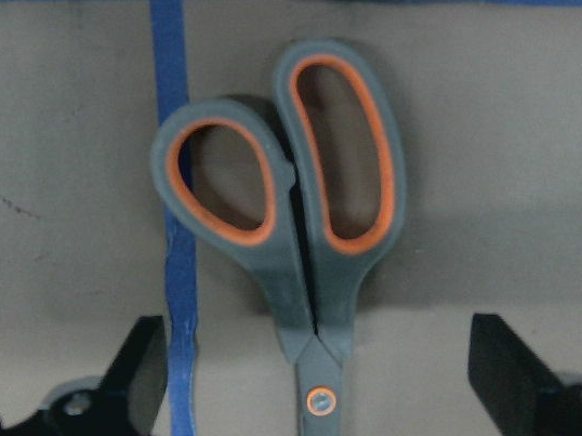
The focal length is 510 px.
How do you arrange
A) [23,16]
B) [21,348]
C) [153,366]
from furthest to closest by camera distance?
[21,348] → [23,16] → [153,366]

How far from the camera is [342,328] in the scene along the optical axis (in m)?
0.177

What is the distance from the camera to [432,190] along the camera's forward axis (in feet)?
0.581

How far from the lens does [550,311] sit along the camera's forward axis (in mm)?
191

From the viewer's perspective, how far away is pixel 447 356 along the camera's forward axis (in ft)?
0.631

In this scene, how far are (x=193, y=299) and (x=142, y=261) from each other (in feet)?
0.073

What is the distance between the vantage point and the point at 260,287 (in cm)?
18.1

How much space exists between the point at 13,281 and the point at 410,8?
0.162 metres

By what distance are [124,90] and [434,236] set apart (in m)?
0.116

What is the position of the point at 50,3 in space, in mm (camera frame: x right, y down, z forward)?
(-75, -67, 153)

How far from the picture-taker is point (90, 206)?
0.555 feet

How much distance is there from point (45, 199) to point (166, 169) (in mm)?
43

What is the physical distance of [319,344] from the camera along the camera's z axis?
17.8 cm

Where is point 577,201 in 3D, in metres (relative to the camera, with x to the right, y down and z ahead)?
(0.102, -0.006, 0.182)

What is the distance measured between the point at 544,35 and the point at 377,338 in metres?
0.119

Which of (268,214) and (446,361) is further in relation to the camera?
(446,361)

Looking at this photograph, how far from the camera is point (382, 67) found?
0.166 m

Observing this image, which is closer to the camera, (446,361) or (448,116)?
(448,116)

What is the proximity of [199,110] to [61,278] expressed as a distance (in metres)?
0.077

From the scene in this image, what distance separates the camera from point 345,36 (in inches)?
6.41

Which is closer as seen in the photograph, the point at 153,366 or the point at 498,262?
the point at 153,366

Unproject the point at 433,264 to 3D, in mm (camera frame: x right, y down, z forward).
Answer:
(51, 17, 183)

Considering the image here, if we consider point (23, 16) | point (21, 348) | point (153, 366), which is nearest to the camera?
point (153, 366)
